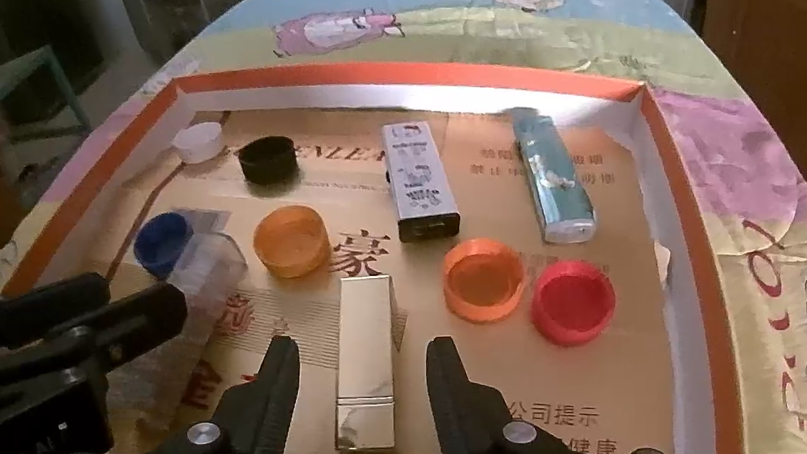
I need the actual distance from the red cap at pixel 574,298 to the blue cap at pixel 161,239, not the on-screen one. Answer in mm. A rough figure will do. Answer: 172 mm
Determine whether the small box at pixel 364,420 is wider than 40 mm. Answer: no
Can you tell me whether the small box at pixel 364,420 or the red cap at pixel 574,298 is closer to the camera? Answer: the small box
